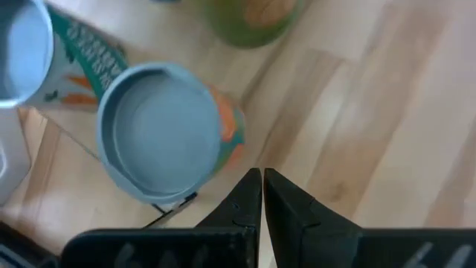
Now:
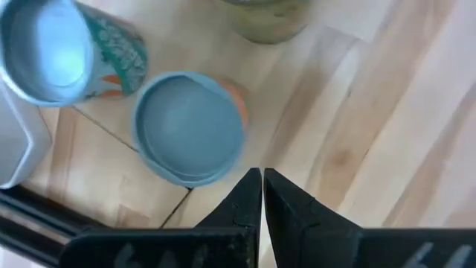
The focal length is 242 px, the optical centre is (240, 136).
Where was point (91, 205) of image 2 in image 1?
[59, 240]
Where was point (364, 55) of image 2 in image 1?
[352, 77]
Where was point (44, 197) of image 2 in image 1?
[12, 228]
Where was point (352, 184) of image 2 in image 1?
hidden
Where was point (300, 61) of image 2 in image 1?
[284, 84]
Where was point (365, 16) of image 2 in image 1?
[350, 38]
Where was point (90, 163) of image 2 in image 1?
[65, 191]
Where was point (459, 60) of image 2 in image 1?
[459, 82]
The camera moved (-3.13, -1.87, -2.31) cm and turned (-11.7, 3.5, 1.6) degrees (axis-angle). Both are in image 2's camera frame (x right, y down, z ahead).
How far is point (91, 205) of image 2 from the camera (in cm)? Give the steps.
Match in image 1: (59, 240)
Lens distortion: small
Corrected for the turn = (59, 240) rotated by (11.7, -3.5, -1.6) degrees = (50, 194)
Disparity in x = 50 − 91 = -41 px
Pixels from centre = 50 − 240 = -190 px
Depth = (focal length × move right − pixels from centre × move ahead) ÷ disparity = (242 × (-3.13) − (-190) × (-2.31)) ÷ (-41) = (-757.46 − 438.9) ÷ (-41) = -1196.36 ÷ (-41) = 29.2 cm
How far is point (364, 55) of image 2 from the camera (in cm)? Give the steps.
Match in image 1: (352, 77)
Lens distortion: small
Corrected for the turn = (352, 77) rotated by (11.7, -3.5, -1.6) degrees = (340, 20)
Disparity in y = 20 − 55 = -35 px
Pixels from centre = 20 − 136 = -116 px
Depth = (focal length × move down − pixels from centre × move ahead) ÷ disparity = (242 × (-1.87) − (-116) × (-2.31)) ÷ (-35) = (-452.54 − 267.96) ÷ (-35) = -720.5 ÷ (-35) = 20.6 cm
